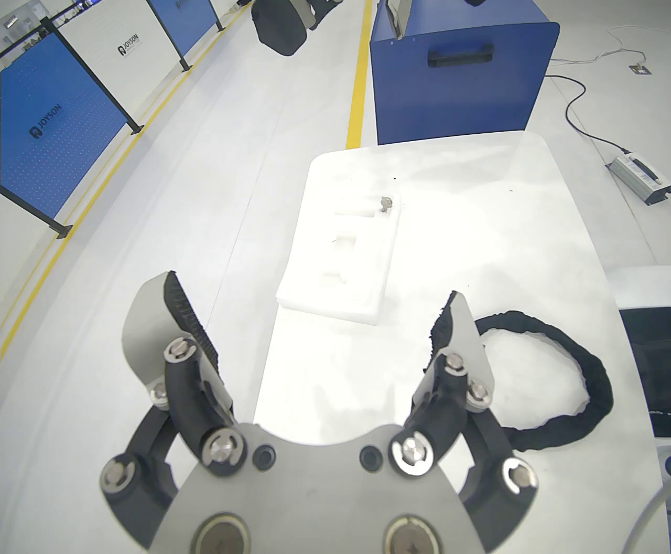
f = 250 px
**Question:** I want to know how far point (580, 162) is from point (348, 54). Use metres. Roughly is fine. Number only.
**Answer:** 2.25

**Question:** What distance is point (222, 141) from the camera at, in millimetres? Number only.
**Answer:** 2158

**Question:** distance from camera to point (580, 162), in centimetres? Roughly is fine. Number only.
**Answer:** 122

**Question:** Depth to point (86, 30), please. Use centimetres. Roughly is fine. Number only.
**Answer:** 219

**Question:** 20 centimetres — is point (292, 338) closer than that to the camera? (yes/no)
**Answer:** no

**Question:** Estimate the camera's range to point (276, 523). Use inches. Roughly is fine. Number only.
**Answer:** 2

